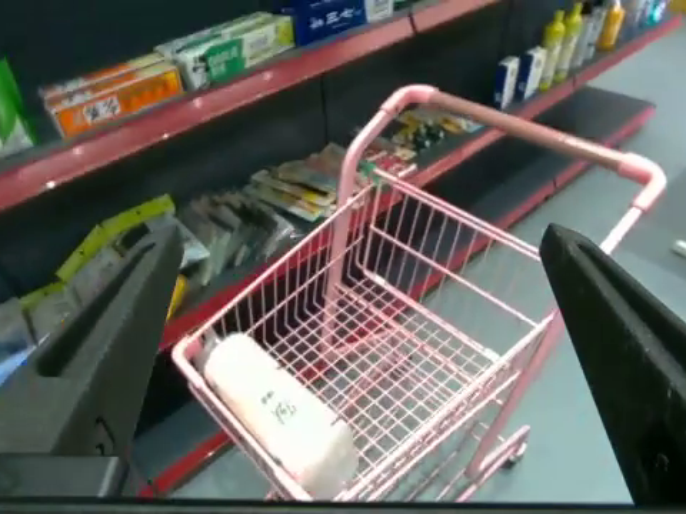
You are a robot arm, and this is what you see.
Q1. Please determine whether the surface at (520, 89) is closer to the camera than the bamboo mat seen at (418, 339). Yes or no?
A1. I'd need a view that shows the bamboo mat, and this one doesn't.

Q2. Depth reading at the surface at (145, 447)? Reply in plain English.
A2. It's 115 centimeters away.

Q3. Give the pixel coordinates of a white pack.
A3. (275, 414)

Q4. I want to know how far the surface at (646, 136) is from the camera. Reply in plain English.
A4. It's about 214 centimeters away.

